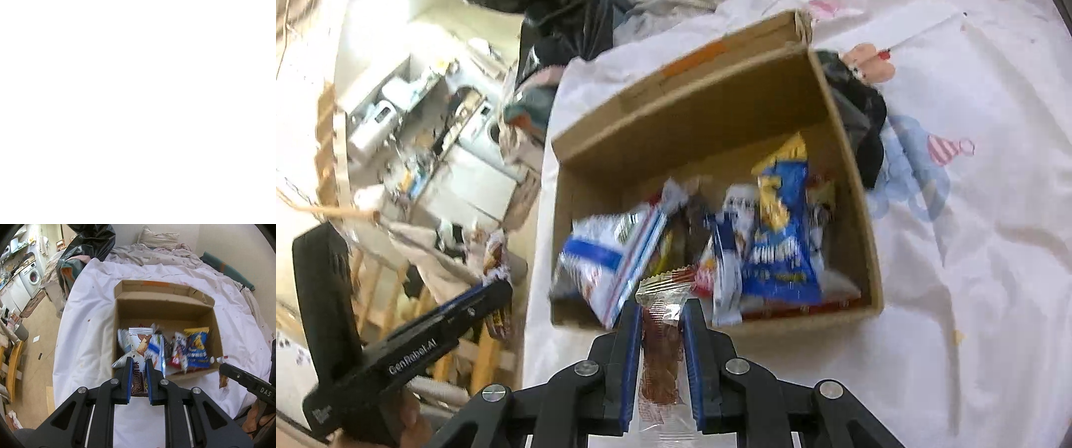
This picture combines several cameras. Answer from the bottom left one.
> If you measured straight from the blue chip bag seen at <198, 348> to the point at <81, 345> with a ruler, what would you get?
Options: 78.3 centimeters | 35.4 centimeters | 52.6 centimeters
35.4 centimeters
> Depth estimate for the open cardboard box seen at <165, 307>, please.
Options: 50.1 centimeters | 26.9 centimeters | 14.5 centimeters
26.9 centimeters
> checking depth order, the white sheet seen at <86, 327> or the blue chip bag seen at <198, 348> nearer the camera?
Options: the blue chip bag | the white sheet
the blue chip bag
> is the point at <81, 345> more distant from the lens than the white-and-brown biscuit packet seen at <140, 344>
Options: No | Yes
Yes
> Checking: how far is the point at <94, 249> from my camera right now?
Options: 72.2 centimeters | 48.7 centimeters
48.7 centimeters
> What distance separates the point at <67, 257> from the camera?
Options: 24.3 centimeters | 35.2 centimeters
35.2 centimeters
